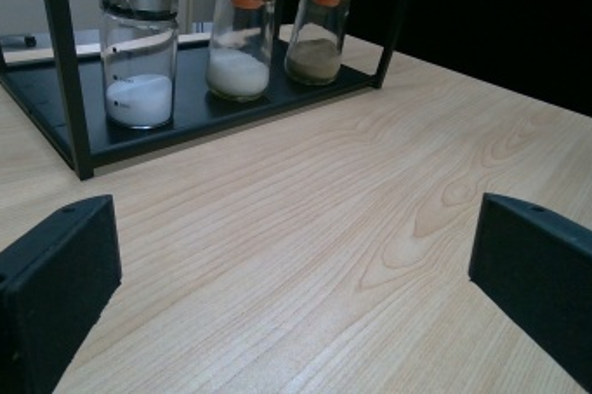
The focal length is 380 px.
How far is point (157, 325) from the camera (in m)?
0.18
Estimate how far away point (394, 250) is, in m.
0.24
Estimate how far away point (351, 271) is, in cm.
22.3
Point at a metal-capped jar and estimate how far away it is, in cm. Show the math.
Location: (139, 51)
Opposite edges: (101, 53), (176, 53)
Apparent size = 176 - 101 = 75 px
True size: about 5.6 cm
Distance = focal length * true size / apparent size = 380 * 5.6 / 75 = 28.4 cm
